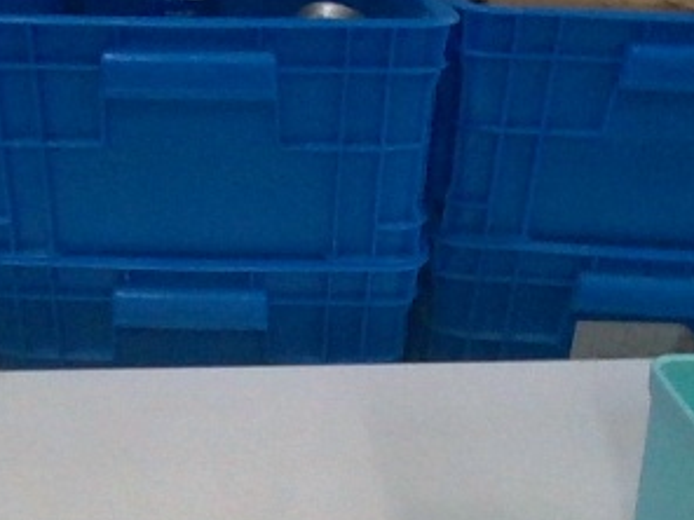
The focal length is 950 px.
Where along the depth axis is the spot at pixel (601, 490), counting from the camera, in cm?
51.2
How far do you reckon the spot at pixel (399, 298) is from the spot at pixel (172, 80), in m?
0.214
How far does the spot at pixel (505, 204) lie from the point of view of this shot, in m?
0.675
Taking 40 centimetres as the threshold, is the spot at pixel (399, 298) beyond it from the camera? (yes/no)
yes
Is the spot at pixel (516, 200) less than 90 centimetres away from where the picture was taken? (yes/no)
yes
